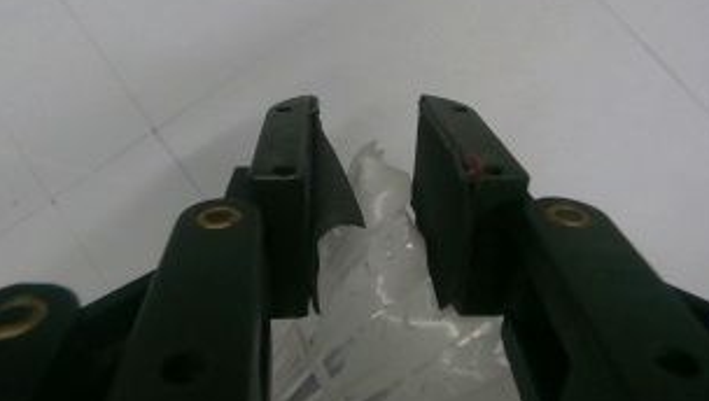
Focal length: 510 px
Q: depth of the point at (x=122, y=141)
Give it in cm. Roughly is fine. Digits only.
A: 13
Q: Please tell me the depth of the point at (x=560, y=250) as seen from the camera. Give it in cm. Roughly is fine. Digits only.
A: 7
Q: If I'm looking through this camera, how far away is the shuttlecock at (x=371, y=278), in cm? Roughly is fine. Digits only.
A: 10
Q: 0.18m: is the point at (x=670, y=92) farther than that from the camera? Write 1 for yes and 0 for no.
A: 0
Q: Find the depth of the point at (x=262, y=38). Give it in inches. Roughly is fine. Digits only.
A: 5
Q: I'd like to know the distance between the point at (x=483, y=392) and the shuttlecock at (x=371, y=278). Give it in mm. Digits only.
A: 34
